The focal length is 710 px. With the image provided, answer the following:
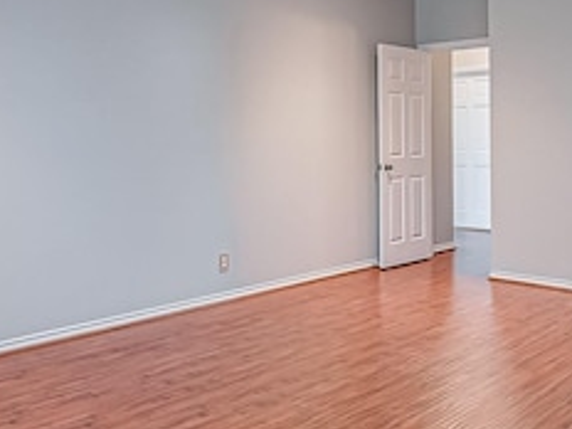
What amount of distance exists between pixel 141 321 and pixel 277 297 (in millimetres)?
1212

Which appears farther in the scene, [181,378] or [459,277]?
[459,277]

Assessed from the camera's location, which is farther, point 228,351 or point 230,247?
point 230,247

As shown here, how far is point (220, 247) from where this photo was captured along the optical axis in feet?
17.5

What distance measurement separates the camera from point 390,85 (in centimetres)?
662

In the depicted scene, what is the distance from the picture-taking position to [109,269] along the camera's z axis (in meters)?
4.61

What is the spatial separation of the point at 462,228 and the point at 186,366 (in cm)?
625

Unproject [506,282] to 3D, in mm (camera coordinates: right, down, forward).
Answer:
(1840, 536, 6157)

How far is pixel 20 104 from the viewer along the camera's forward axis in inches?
159

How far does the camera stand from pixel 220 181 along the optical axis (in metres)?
5.28

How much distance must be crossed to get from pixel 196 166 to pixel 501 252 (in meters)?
2.81

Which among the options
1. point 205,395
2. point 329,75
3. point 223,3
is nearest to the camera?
point 205,395

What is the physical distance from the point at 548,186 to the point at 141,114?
11.1 ft

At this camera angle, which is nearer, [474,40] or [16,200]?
[16,200]

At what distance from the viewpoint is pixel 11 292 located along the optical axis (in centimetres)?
412

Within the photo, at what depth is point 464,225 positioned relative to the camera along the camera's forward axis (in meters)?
9.62

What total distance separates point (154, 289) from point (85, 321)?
1.83 feet

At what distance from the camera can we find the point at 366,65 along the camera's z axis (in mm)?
6512

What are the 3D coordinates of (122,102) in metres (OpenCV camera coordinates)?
(-1.09, -0.75, 4.57)

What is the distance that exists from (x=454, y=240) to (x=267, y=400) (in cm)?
536

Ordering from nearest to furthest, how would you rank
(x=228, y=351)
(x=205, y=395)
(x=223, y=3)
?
(x=205, y=395)
(x=228, y=351)
(x=223, y=3)

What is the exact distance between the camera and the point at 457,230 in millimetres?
9346

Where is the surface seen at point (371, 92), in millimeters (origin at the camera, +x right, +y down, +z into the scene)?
(791, -1171, 6611)
